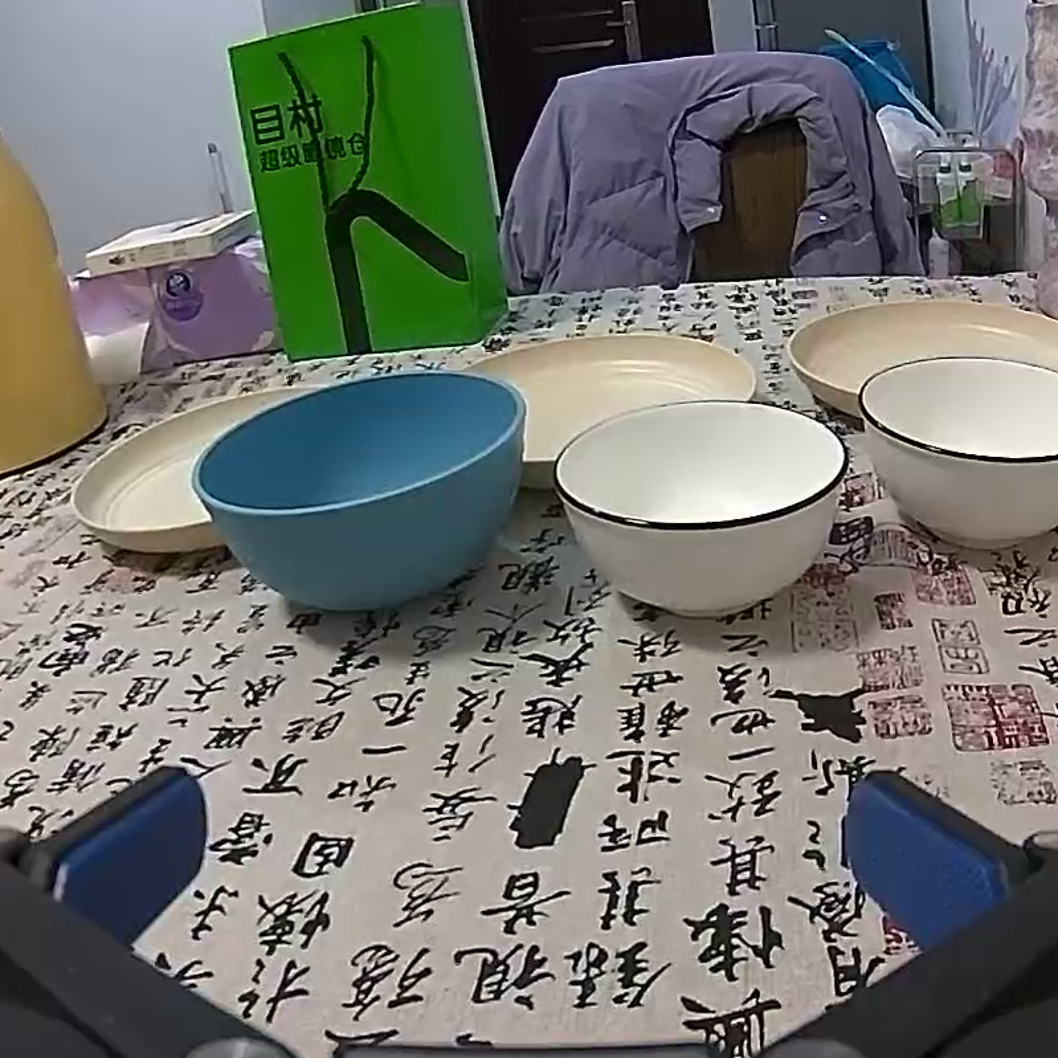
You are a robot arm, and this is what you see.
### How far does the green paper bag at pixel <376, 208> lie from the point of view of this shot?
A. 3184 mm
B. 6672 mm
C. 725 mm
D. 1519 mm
C. 725 mm

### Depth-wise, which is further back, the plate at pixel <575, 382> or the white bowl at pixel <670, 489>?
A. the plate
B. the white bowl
A. the plate

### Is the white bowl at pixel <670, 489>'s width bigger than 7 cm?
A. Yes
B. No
A. Yes

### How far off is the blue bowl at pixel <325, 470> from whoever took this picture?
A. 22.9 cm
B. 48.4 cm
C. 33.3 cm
B. 48.4 cm

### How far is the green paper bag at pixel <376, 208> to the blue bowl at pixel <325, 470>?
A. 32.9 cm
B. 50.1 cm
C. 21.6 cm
A. 32.9 cm

